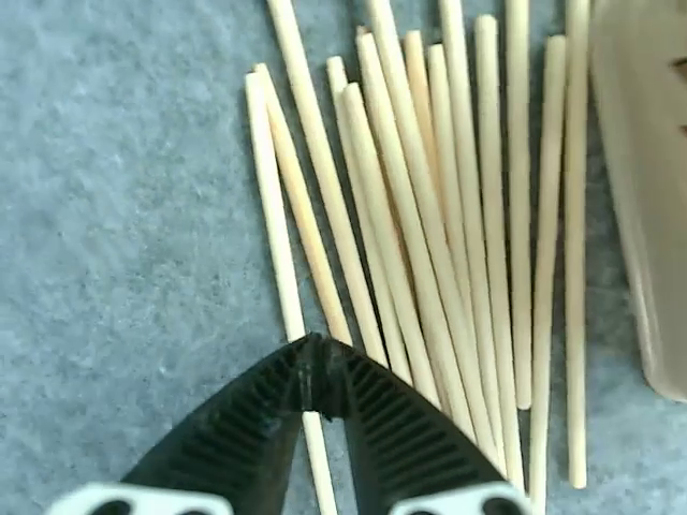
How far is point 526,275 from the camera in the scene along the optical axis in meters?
0.154

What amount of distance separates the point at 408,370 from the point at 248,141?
8.8 centimetres

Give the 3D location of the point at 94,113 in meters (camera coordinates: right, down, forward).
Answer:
(-0.072, -0.040, 0.134)

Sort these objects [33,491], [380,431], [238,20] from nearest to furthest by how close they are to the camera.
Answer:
1. [380,431]
2. [238,20]
3. [33,491]

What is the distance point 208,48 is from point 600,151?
11.8cm

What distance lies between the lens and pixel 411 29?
0.440 ft

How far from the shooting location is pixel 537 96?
14.2 centimetres

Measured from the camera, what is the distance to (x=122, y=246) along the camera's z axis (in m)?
0.144

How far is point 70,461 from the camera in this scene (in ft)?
0.531

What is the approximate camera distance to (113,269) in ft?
0.479

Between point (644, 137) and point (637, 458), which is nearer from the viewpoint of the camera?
point (644, 137)

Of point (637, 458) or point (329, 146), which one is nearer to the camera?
point (329, 146)

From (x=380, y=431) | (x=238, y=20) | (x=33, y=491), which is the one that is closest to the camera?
(x=380, y=431)

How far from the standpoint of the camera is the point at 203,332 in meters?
0.153

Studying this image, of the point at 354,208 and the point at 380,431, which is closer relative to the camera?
the point at 380,431

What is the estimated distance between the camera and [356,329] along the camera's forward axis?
15.6cm

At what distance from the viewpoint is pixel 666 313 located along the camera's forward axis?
5.91 inches

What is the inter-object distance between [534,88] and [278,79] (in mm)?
74

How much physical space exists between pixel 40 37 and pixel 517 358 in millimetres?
169

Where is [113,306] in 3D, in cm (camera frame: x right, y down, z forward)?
(-7.4, 1.5, 14.9)

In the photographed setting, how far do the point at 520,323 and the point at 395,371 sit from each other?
0.143 ft

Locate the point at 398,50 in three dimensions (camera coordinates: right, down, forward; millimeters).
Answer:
(12, -57, 133)

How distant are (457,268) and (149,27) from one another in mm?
110
